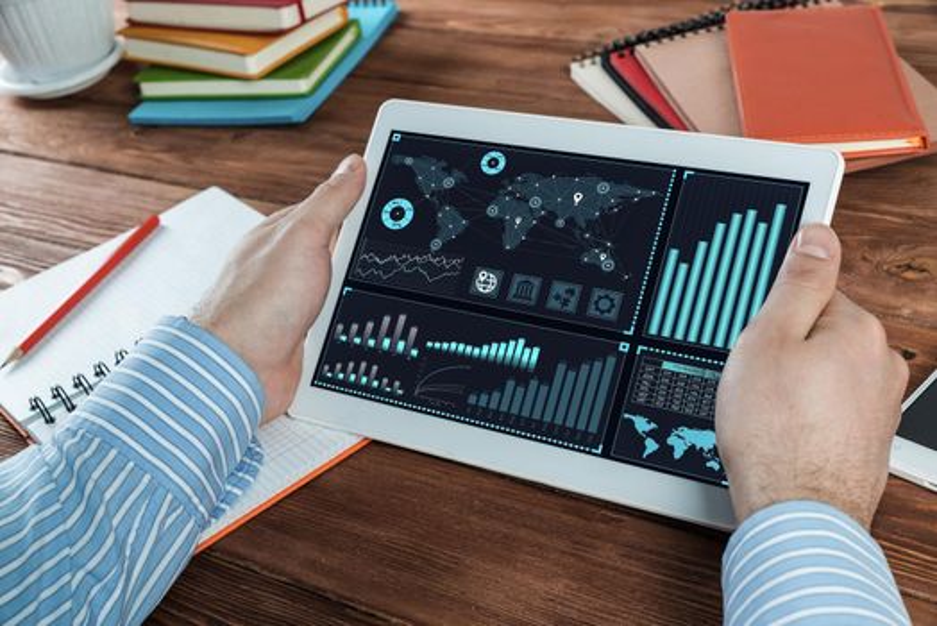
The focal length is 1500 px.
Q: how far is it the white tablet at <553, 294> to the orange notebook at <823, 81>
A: 0.251 meters
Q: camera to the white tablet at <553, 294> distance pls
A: 0.779 meters
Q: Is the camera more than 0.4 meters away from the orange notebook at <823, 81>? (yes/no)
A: yes
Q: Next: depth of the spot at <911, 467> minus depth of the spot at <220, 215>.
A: -0.216 meters
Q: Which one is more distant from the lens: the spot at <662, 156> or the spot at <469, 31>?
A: the spot at <469, 31>
